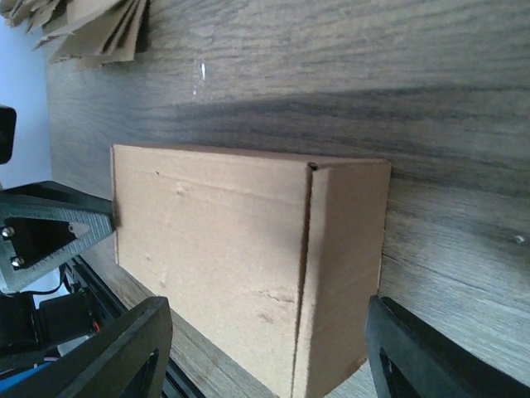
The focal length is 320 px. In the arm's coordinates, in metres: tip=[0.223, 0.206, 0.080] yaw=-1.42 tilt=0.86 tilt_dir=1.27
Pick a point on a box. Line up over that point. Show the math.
Box: at (260, 244)
Going straight down, the gripper lands at: (317, 294)
Offset right in the picture ≈ -0.023 m
Offset up in the picture ≈ 0.015 m
Picture right, in the arm's axes = (cos(yaw), sin(yaw)) = (cos(-1.42), sin(-1.42)) = (0.150, -0.989)
Picture up, in the arm's axes = (-sin(yaw), cos(yaw)) = (0.989, 0.150)
Move = offset right * picture right + offset up * picture up = -0.023 * (0.150, -0.989) + 0.015 * (0.989, 0.150) = (0.011, 0.025) m
Target = tip + move = (0.223, 0.206) + (0.011, 0.025) = (0.234, 0.231) m
Distance to move = sqrt(0.011^2 + 0.025^2) = 0.027 m
Lined up already (within 0.02 m)? 0.027 >= 0.02, so no
